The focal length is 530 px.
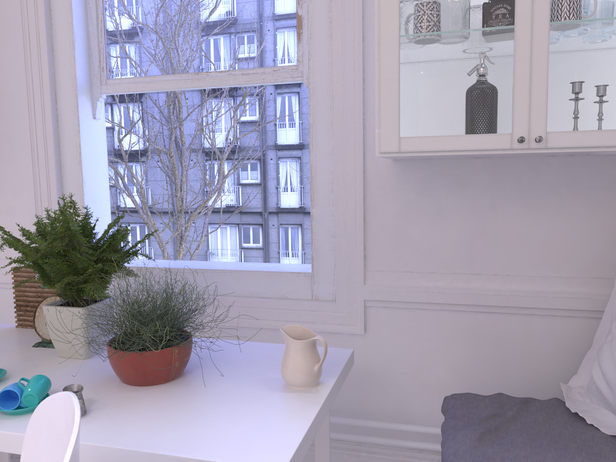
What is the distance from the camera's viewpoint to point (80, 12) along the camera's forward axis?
2287mm

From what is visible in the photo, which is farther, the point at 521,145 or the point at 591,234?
the point at 591,234

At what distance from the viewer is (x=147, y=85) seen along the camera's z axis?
90.0 inches

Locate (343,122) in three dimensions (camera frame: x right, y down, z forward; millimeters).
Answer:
(130, -396, 1944)

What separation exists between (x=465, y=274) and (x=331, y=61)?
0.91m

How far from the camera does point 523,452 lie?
52.8 inches

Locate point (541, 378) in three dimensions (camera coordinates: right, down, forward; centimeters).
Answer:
(81, 51, 186)

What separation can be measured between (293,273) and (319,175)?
396 mm

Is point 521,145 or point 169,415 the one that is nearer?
point 169,415

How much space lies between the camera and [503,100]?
4.69 feet

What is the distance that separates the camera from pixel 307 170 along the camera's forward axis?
5.45m

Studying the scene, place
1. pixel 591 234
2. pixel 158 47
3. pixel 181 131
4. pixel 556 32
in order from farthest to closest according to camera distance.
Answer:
pixel 181 131, pixel 158 47, pixel 591 234, pixel 556 32

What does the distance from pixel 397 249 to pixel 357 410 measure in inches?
25.5

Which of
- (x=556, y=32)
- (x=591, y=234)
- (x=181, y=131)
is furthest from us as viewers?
(x=181, y=131)

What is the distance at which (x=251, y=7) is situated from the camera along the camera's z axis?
214cm

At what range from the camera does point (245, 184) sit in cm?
565

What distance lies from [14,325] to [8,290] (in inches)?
17.0

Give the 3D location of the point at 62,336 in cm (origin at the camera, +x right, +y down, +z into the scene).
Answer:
(-77, 33, 167)

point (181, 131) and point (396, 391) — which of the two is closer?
point (396, 391)

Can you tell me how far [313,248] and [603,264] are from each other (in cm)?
100

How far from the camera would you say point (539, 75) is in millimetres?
1398

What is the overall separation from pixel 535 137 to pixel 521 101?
0.33 feet

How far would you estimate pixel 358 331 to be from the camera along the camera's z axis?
78.8 inches
